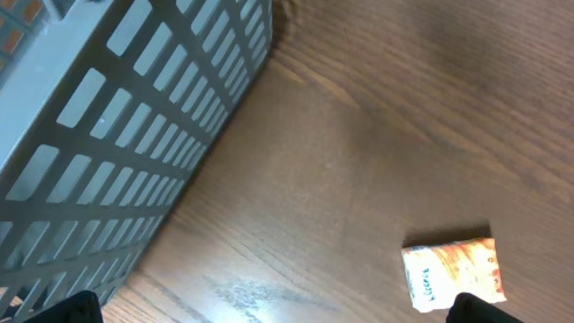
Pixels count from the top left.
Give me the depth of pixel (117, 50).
Roughly 0.16 m
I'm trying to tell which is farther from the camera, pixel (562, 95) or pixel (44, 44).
Pixel (562, 95)
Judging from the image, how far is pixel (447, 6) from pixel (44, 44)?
Roughly 0.38 m
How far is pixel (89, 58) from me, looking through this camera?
Roughly 0.13 m
